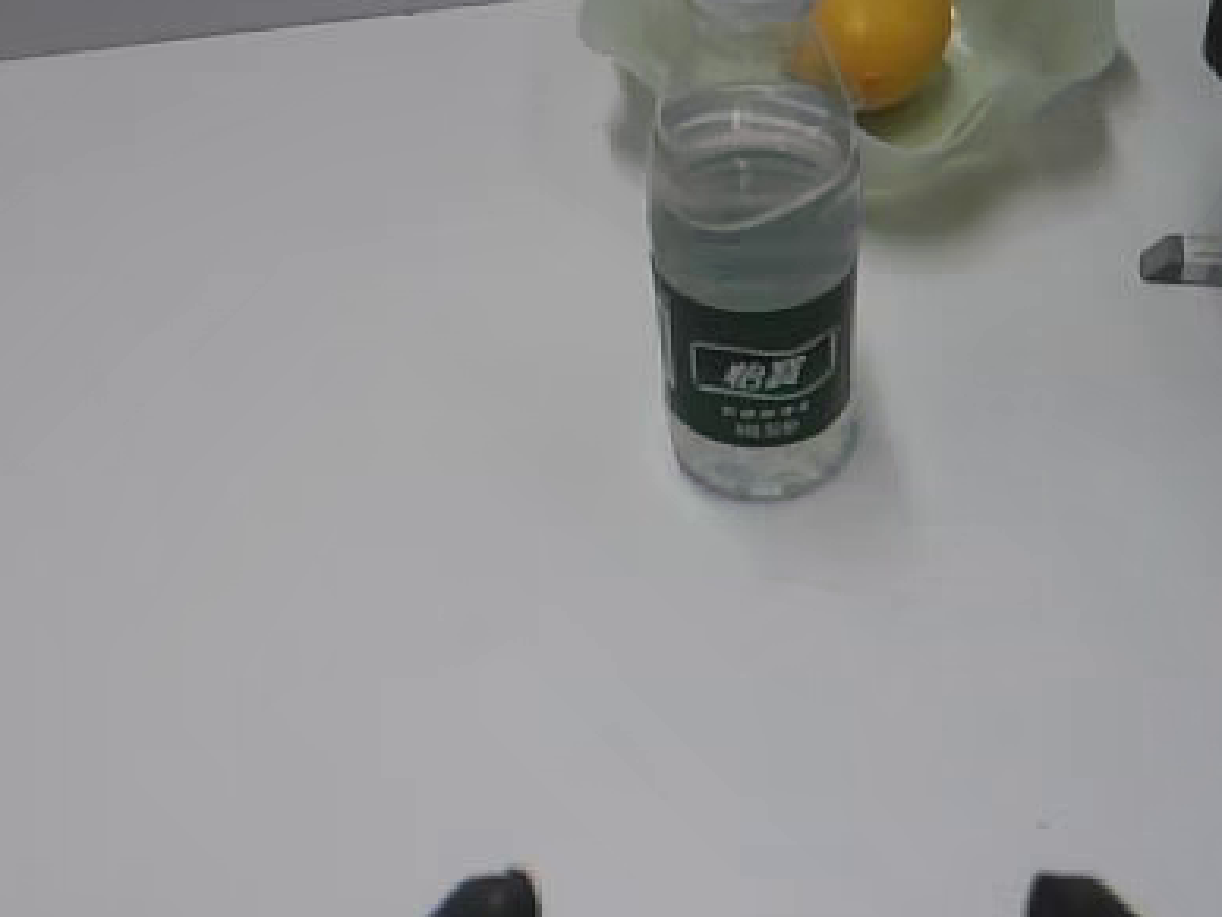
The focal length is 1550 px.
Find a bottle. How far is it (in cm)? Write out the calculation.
Pixel: (757, 146)
Endpoints: (650, 196), (858, 196)
Span in the image = 858 - 650 = 208 px
Real span ≈ 5.6 cm
Distance = focal length * real span / span in the image = 1550 * 5.6 / 208 = 41.7 cm
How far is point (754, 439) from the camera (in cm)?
45.9
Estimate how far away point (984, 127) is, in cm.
55.7
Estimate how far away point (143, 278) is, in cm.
57.3
